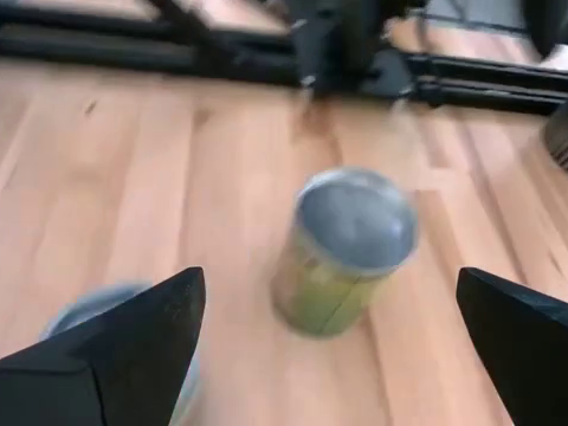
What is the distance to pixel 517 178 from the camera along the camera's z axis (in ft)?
1.247

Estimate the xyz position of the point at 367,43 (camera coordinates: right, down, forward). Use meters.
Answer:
(0.083, -0.167, 0.373)

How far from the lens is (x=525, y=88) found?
1.546 ft

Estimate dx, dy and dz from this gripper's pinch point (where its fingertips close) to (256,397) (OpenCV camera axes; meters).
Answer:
(-0.032, 0.091, 0.121)

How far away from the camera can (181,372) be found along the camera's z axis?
0.297 ft

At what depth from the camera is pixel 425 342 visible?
263 millimetres

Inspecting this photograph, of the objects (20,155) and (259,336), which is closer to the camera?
(259,336)

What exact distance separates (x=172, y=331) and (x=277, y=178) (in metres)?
0.256

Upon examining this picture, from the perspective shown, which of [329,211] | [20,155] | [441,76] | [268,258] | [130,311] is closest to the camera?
[130,311]

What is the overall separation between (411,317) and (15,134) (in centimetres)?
34.5

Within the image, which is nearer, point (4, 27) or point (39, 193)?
point (39, 193)

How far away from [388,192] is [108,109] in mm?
273

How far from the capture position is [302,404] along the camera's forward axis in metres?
0.230

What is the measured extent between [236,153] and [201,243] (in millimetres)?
97

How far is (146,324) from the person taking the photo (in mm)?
74

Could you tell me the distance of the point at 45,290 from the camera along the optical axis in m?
0.250

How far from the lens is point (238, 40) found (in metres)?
0.416

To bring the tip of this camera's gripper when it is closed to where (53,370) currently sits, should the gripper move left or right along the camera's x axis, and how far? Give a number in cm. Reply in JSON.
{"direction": "left", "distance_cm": 4.7}

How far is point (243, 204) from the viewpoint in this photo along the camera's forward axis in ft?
1.023

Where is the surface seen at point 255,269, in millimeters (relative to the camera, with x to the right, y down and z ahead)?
(-21, 41, 279)

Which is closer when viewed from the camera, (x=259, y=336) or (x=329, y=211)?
(x=329, y=211)

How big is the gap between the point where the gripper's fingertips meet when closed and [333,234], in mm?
81

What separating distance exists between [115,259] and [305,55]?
0.886ft

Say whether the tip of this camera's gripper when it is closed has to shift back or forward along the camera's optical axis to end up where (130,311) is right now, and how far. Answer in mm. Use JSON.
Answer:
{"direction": "back", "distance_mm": 31}

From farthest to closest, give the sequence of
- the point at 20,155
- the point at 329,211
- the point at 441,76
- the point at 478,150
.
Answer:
the point at 441,76
the point at 478,150
the point at 20,155
the point at 329,211

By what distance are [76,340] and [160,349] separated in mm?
18

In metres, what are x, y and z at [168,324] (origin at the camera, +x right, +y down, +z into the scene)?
(-0.024, 0.024, 0.082)
